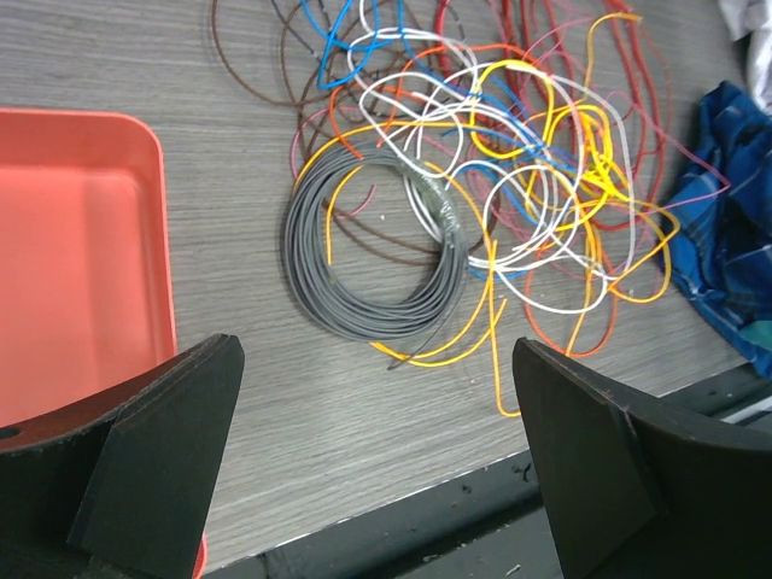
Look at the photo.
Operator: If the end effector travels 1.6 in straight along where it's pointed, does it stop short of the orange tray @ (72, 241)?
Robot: yes
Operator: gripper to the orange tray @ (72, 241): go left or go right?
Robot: Easy: left.
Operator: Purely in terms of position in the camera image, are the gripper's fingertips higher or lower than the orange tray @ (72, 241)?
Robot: In the camera image, the gripper's fingertips appear lower than the orange tray @ (72, 241).
